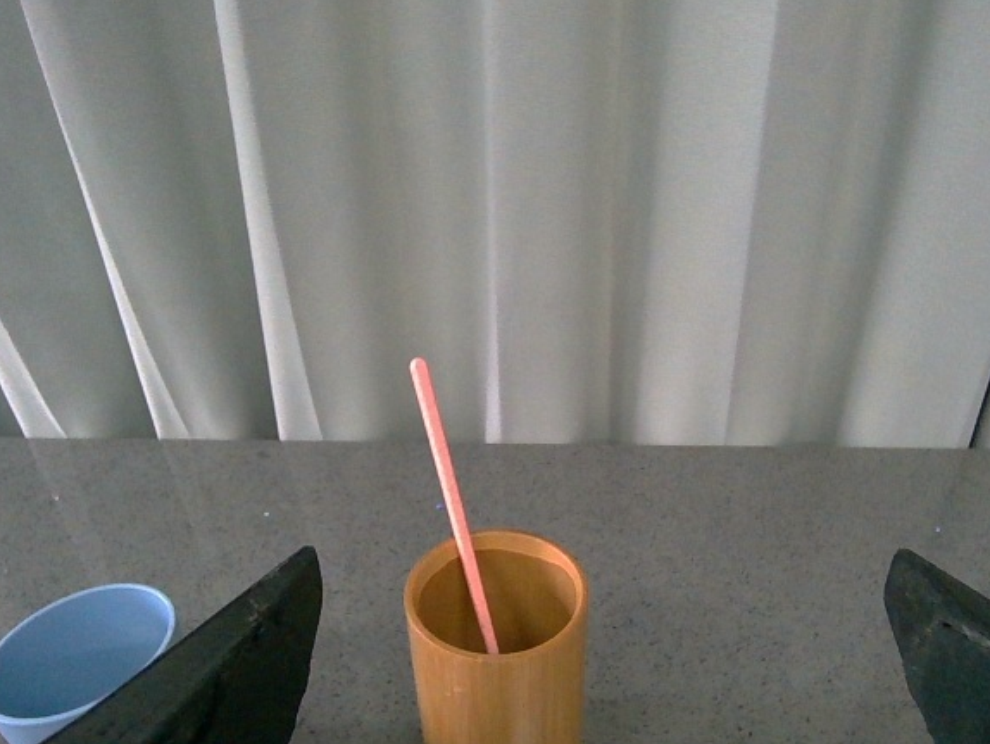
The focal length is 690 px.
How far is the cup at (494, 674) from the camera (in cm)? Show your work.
Actual span ≈ 7.4 cm
Opposite edges: (414, 674), (582, 674)
Span in the image = 582 - 414 = 168 px
Depth = focal length · actual span / span in the image = 690 · 7.4 / 168 = 30.4 cm
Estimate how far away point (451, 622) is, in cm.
34.0
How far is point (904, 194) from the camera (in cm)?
53.9
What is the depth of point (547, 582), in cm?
33.9
